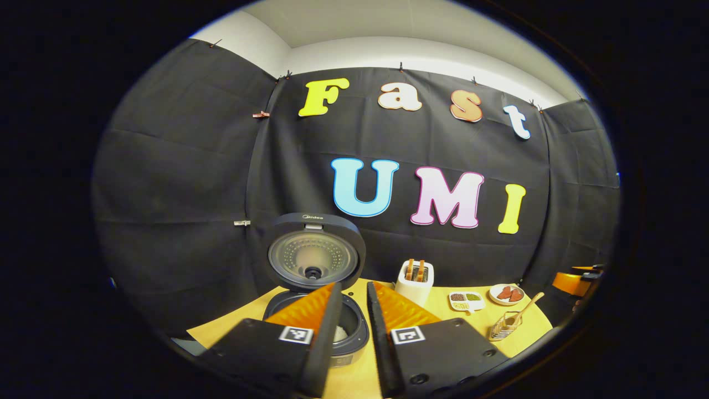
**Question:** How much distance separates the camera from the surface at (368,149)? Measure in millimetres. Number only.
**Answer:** 848

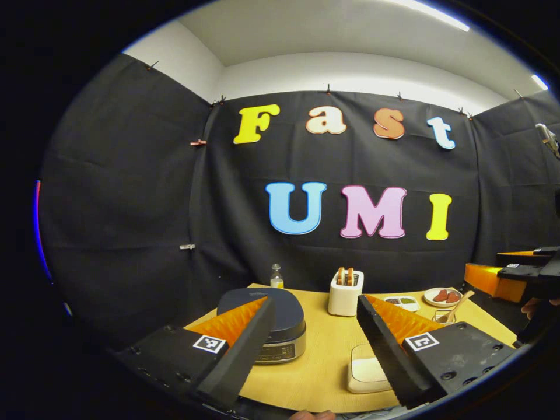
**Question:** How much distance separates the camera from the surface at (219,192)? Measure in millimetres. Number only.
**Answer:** 1102

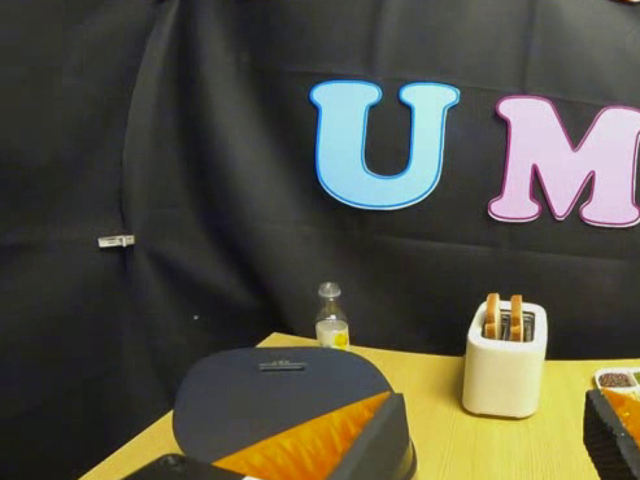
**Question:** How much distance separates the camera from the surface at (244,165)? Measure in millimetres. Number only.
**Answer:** 956

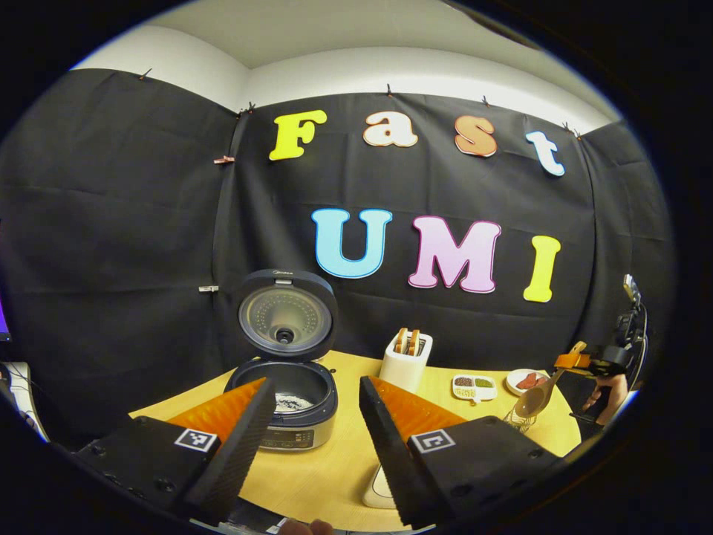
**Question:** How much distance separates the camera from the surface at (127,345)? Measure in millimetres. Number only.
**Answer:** 540

